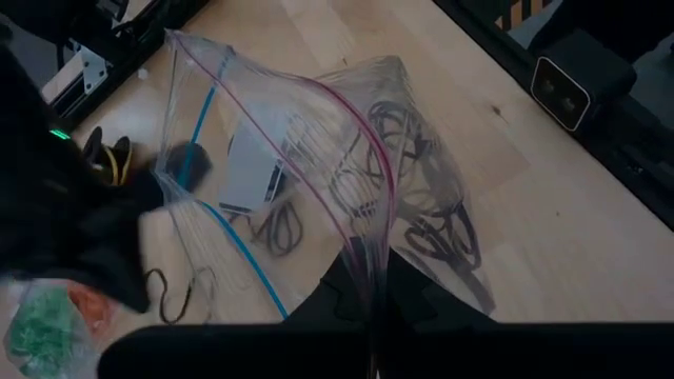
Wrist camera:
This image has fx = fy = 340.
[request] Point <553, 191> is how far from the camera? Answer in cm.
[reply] I'd say 22.5 centimeters.
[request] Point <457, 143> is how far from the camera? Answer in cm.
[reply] I'd say 26.3 centimeters.
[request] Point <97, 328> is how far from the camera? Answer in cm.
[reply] I'd say 37.1 centimeters.
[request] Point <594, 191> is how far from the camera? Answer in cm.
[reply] I'd say 21.5 centimeters.
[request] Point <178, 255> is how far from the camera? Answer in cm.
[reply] I'd say 36.1 centimeters.
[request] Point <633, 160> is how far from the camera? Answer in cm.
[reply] I'd say 21.0 centimeters.
